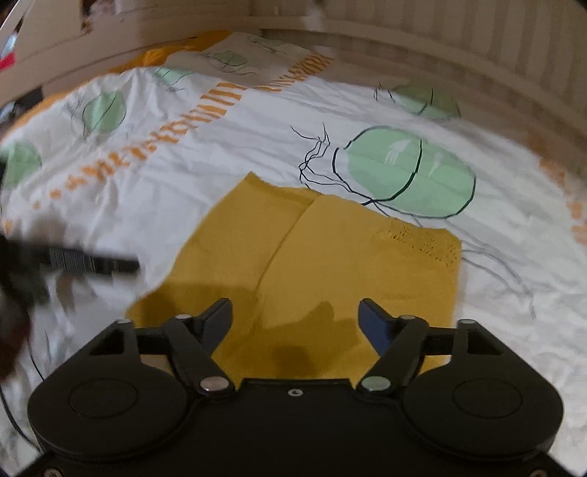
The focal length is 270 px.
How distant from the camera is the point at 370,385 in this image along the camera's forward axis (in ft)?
0.182

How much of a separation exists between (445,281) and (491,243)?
0.135 meters

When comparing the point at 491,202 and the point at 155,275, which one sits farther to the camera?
the point at 491,202

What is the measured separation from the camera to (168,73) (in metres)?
0.585

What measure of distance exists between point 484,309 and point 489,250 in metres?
0.099

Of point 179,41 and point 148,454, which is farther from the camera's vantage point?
point 179,41

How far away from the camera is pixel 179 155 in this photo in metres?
0.384

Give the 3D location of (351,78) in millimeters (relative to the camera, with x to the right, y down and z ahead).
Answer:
(177, -529, 768)

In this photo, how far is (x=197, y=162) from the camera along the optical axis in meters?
0.372

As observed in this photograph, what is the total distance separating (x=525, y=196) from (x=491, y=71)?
2.282 feet

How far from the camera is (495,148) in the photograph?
49.3 cm

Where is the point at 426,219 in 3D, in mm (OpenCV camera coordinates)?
(164, -28, 321)

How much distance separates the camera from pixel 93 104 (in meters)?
0.434

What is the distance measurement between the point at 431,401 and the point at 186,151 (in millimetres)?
439

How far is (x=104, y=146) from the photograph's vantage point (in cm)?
42.0

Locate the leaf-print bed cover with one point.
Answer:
(220, 154)

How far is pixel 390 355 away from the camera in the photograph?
6.9 cm

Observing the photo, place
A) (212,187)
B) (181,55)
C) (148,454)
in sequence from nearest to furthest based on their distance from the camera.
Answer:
(148,454) < (212,187) < (181,55)
